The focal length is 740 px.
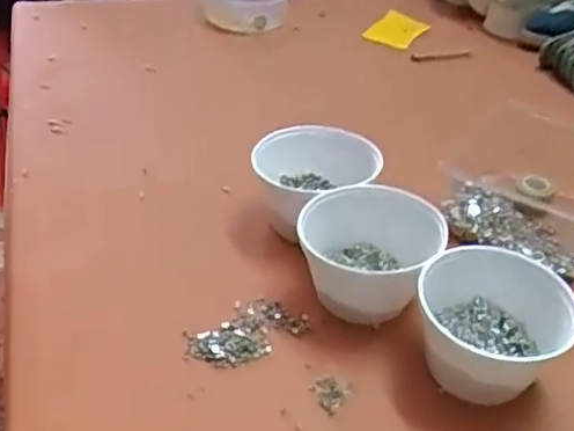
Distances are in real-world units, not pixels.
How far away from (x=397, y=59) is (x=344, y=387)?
64.2 centimetres

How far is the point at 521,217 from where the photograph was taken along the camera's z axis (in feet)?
2.641

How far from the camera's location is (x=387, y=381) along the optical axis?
2.119 feet

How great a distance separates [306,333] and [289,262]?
3.47 inches

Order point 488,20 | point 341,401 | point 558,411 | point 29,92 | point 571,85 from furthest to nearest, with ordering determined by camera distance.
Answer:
1. point 488,20
2. point 571,85
3. point 29,92
4. point 558,411
5. point 341,401

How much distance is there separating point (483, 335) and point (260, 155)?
0.967 ft

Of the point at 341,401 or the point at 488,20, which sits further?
the point at 488,20

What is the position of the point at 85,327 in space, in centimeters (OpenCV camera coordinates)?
(-20.2, 11.2, 73.5)

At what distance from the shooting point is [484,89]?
112.9cm

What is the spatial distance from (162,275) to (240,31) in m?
0.486

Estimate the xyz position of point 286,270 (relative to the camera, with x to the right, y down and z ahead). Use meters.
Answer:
(-0.001, 0.054, 0.732)

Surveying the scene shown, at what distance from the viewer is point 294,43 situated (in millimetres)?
1114

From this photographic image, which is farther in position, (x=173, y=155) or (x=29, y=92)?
(x=29, y=92)

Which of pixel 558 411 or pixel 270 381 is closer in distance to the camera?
pixel 270 381

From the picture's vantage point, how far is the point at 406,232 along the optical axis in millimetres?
728

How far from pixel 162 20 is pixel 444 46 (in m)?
0.432

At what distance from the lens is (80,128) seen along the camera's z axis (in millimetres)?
924

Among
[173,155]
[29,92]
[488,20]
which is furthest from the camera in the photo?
[488,20]

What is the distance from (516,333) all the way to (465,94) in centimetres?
57.1

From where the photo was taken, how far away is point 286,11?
113.6cm

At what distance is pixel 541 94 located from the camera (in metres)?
1.088

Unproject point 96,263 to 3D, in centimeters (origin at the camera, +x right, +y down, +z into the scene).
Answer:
(-20.2, 5.1, 78.0)

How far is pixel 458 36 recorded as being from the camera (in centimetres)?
116.2
